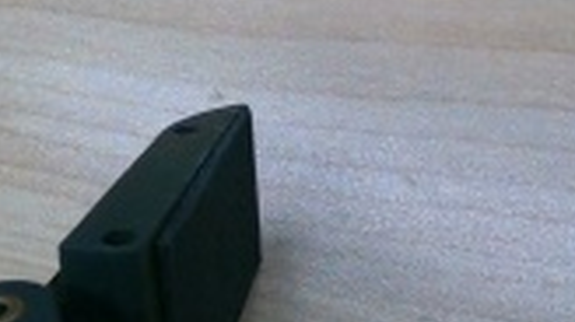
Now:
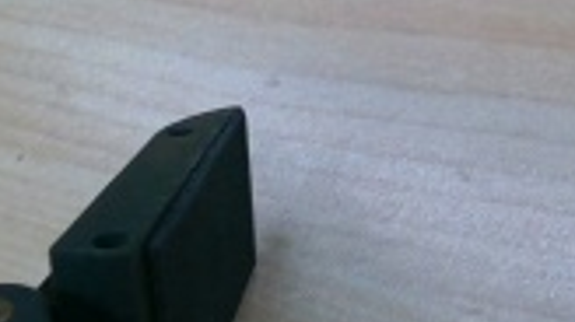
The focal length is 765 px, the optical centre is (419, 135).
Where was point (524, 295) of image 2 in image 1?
[473, 299]
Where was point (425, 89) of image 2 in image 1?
[371, 96]
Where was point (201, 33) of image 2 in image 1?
[143, 49]
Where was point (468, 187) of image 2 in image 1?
[415, 193]
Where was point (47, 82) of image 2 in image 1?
out of view
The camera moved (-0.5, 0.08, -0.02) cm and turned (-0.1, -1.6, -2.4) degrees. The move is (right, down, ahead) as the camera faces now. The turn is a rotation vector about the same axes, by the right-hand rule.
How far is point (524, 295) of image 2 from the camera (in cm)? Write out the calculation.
Same point in image 1: (473, 299)
Lens distortion: small
With the camera's turn undone = (473, 299) rotated by (0.1, 1.6, 2.4) degrees = (488, 301)
Shift in x = 488 − 524 = -36 px
Pixels from centre = 488 − 419 = 69 px
Depth = (focal length × move right − pixels from centre × move ahead) / shift = (765 × (-0.5) − 69 × (-0.02)) / (-36) = (-382.5 − (-1.38)) / (-36) = -381.12 / (-36) = 10.6 cm
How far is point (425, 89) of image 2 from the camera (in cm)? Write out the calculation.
Same point in image 1: (371, 96)
Lens distortion: small
With the camera's turn undone = (371, 96) rotated by (0.1, 1.6, 2.4) degrees = (394, 93)
Shift in x = 394 − 425 = -31 px
Pixels from centre = 394 − 419 = -25 px
Depth = (focal length × move right − pixels from centre × move ahead) / shift = (765 × (-0.5) − (-25) × (-0.02)) / (-31) = (-382.5 − 0.5) / (-31) = -383 / (-31) = 12.4 cm
